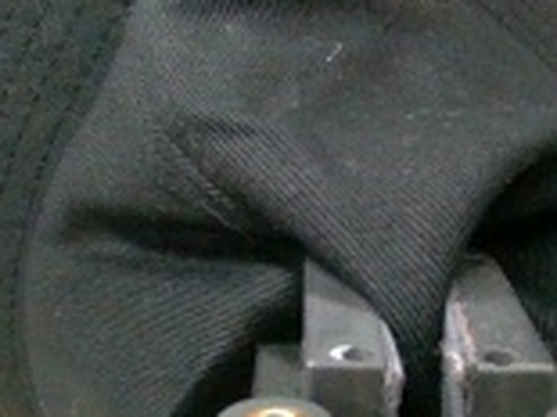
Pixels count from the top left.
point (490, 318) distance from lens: 0.08 m
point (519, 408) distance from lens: 0.07 m
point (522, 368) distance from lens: 0.07 m
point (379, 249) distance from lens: 0.09 m
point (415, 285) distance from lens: 0.08 m
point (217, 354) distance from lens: 0.09 m
